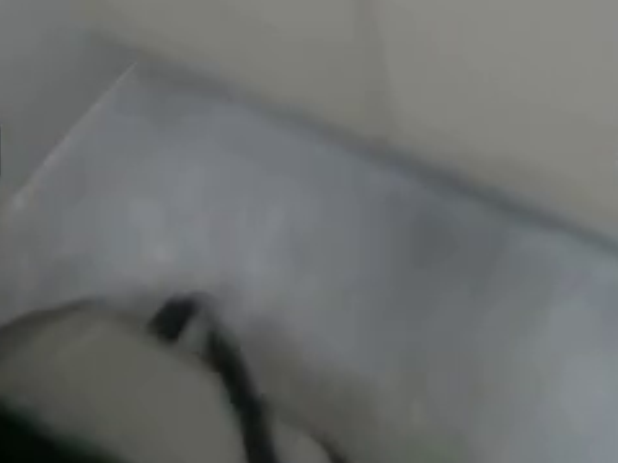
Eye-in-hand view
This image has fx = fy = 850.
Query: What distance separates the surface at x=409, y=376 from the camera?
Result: 85.0 centimeters
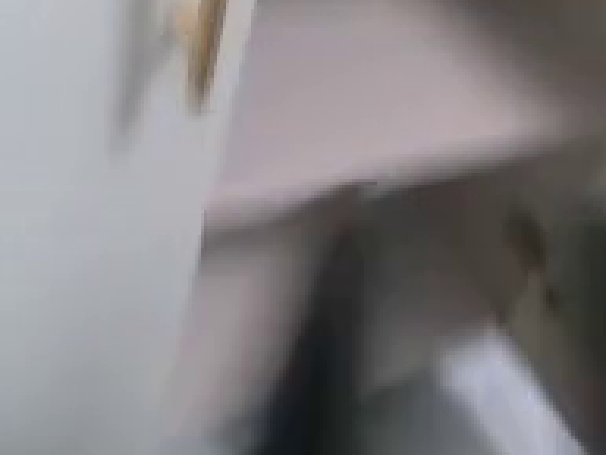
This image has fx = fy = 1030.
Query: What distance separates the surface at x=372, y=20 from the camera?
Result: 82.0 centimeters
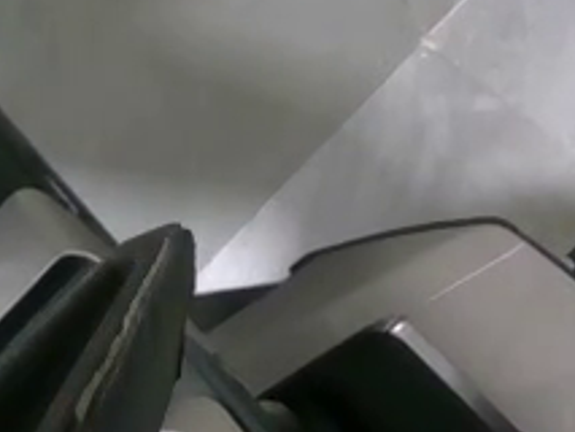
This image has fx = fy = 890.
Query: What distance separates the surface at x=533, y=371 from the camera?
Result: 59.3 centimeters
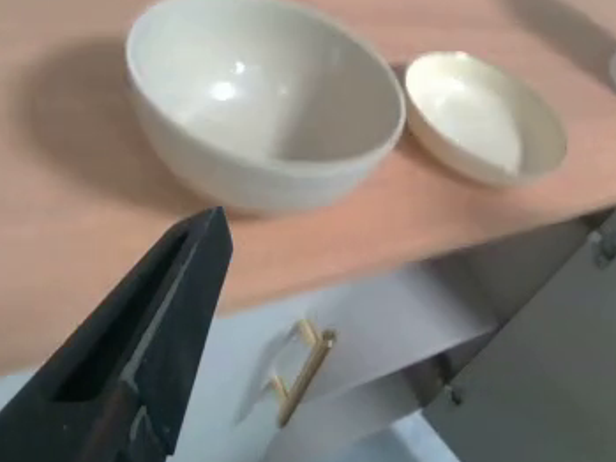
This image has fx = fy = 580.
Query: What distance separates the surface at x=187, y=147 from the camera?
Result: 26.8 centimeters
